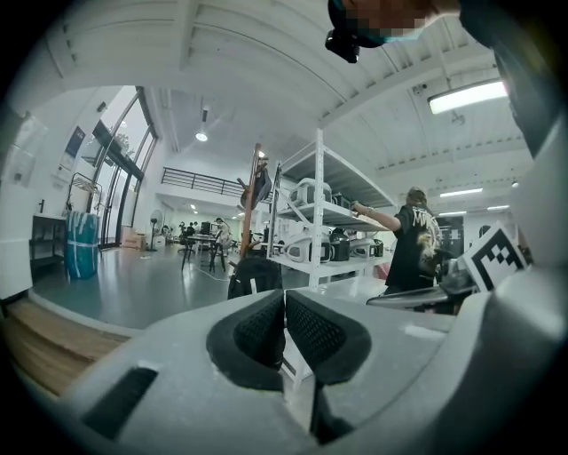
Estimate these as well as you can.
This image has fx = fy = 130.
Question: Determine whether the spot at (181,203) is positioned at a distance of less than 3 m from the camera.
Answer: No.

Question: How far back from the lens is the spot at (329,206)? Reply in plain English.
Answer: Looks like 0.83 m.

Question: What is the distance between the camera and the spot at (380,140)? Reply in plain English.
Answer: It's 1.77 m away.

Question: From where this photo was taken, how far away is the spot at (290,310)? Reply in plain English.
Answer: I'd say 0.10 m.

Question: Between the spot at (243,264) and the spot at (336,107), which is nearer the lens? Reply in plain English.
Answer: The spot at (243,264) is closest.

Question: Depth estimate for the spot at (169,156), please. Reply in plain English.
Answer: Somewhere near 4.44 m.

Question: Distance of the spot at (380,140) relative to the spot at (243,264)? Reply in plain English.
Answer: Roughly 2.71 m in a straight line.

